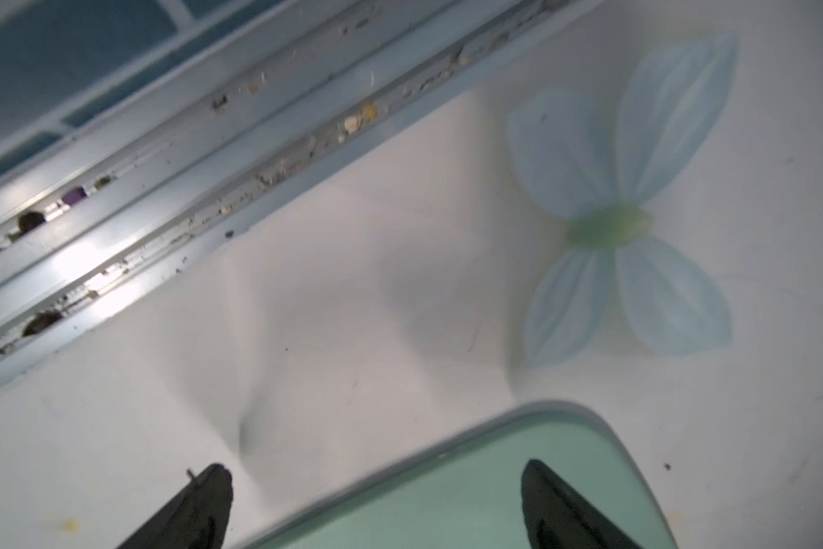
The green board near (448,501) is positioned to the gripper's right.
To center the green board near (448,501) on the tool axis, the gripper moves 1.0 inches right and 1.5 inches down.
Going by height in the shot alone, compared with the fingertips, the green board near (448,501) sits lower.
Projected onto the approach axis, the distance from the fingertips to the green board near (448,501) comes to 0.3 inches.
